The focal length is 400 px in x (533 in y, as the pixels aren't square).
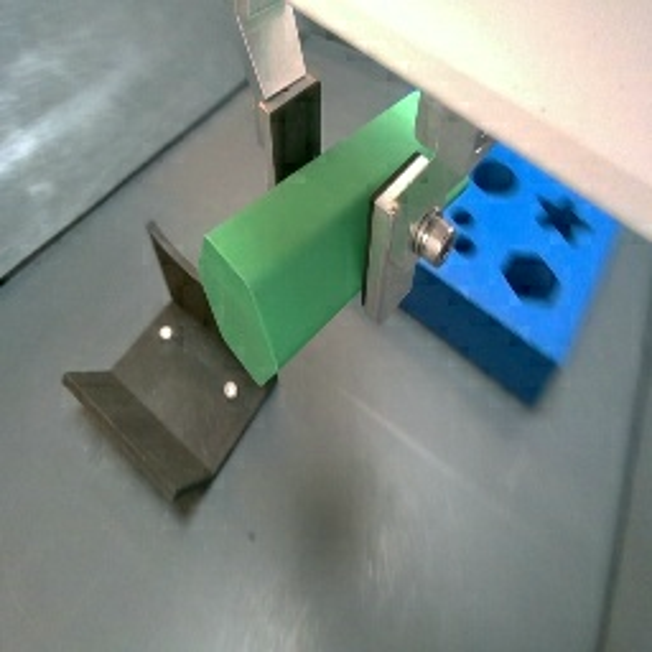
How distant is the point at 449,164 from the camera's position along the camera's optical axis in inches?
3.89

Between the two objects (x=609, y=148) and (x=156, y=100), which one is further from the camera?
(x=156, y=100)

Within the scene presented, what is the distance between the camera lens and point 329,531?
0.896 feet

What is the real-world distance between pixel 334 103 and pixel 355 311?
27.1cm

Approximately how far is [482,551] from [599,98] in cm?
26.2

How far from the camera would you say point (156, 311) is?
364 mm

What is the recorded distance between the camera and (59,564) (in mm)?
265

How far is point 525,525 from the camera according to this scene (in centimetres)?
27.2

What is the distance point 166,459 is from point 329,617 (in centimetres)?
13.3

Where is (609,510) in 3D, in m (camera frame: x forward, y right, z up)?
(0.276, 0.204, -0.097)

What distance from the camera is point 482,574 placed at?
10.18 inches

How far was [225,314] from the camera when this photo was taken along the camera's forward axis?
121mm

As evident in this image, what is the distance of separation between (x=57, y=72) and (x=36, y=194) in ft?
0.344

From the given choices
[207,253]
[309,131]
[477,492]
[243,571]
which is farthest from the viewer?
[477,492]

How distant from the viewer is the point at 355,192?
0.389 ft

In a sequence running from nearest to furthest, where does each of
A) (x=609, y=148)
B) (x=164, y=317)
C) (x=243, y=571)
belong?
(x=609, y=148)
(x=243, y=571)
(x=164, y=317)

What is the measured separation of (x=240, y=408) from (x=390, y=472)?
0.120m

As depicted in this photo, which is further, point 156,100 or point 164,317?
point 156,100

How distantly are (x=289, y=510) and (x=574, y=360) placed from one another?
0.838 ft

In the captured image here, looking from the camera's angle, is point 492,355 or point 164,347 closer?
point 492,355

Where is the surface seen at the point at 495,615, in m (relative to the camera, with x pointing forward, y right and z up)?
(0.248, 0.111, -0.136)

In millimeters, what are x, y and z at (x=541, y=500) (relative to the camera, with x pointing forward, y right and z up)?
(280, 158, -93)

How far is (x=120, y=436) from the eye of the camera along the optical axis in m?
0.268
